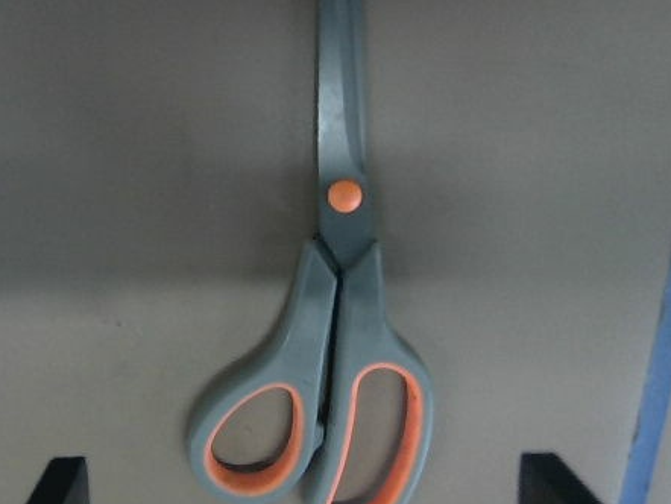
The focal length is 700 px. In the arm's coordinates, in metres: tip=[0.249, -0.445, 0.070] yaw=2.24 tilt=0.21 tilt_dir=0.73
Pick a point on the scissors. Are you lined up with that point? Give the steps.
Scissors: at (336, 339)
Going straight down, the gripper lands at: (280, 338)
Error right in the image ≈ 0.018 m
Error up in the image ≈ -0.001 m
Image right, in the arm's axes = (cos(yaw), sin(yaw)) = (cos(2.24), sin(2.24)) = (-0.620, 0.784)
Image up, in the arm's axes = (-sin(yaw), cos(yaw)) = (-0.784, -0.620)
Move = error right · image right + error up · image up = 0.018 · (-0.620, 0.784) + (-0.001) · (-0.784, -0.620) = (-0.010, 0.015) m
Target = tip + move = (0.249, -0.445) + (-0.010, 0.015) = (0.239, -0.430) m
Length of the move = √((-0.010)² + 0.015²) = 0.018 m
Lined up (within 0.02 m)? 0.018 < 0.02, so yes
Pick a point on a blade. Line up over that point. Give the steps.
Blade: at (349, 233)
Going straight down, the gripper lands at: (280, 338)
Error right in the image ≈ 0.021 m
Error up in the image ≈ 0.034 m
Image right, in the arm's axes = (cos(yaw), sin(yaw)) = (cos(2.24), sin(2.24)) = (-0.620, 0.784)
Image up, in the arm's axes = (-sin(yaw), cos(yaw)) = (-0.784, -0.620)
Move = error right · image right + error up · image up = 0.021 · (-0.620, 0.784) + 0.034 · (-0.784, -0.620) = (-0.040, -0.005) m
Target = tip + move = (0.249, -0.445) + (-0.040, -0.005) = (0.209, -0.450) m
Length of the move = √((-0.040)² + (-0.005)²) = 0.040 m
Lined up before the move (within 0.02 m)? 0.040 ≥ 0.02, so no
